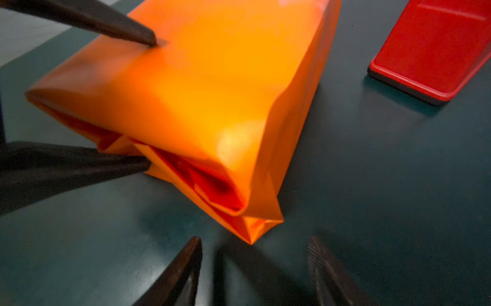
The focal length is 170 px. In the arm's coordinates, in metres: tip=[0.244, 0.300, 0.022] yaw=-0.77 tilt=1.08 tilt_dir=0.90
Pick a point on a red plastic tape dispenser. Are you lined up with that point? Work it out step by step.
Red plastic tape dispenser: at (430, 53)
Where the gripper would land, going straight down: (250, 245)
Offset right in the picture ~ 0.129 m
Offset up in the picture ~ 0.103 m
Picture right, in the arm's axes = (cos(yaw), sin(yaw)) = (cos(-0.77), sin(-0.77)) = (0.718, -0.696)
Picture up, in the arm's axes = (-sin(yaw), cos(yaw)) = (0.696, 0.718)
Move = offset right * picture right + offset up * picture up = 0.129 * (0.718, -0.696) + 0.103 * (0.696, 0.718) = (0.164, -0.016) m
Target = tip + move = (0.244, 0.300) + (0.164, -0.016) = (0.408, 0.284) m
Length of the move = sqrt(0.164**2 + (-0.016)**2) = 0.165 m
Lined up (within 0.02 m)? 0.165 >= 0.02, so no
